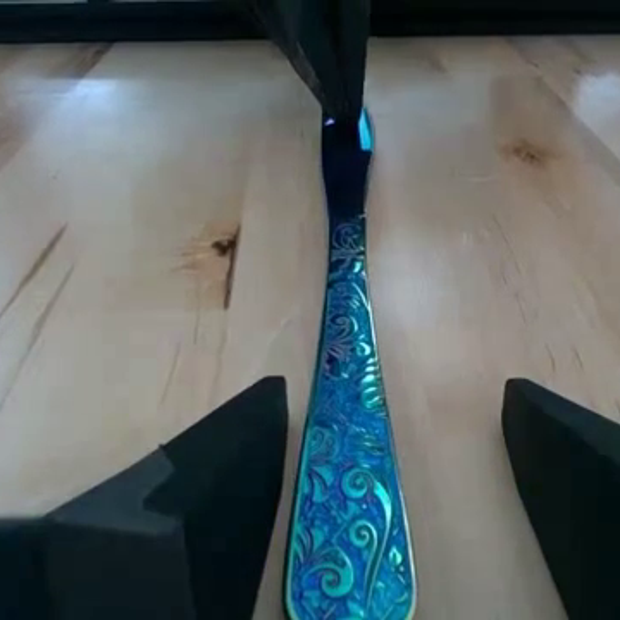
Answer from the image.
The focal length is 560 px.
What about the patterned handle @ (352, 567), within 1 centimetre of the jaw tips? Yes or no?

No

